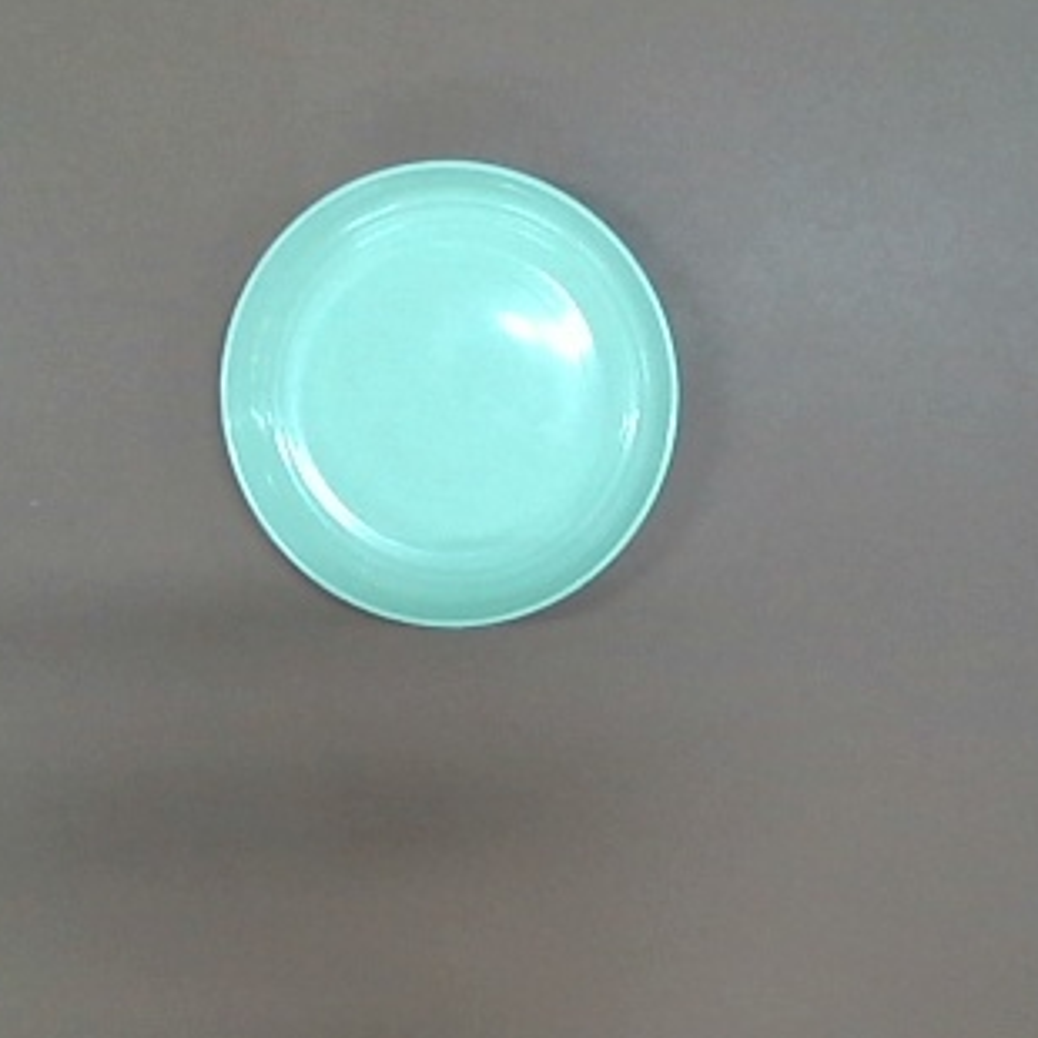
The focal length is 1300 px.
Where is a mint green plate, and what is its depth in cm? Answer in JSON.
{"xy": [447, 380], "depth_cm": 57.9}
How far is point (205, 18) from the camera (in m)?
0.559
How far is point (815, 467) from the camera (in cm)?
58.0
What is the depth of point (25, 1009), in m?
0.649
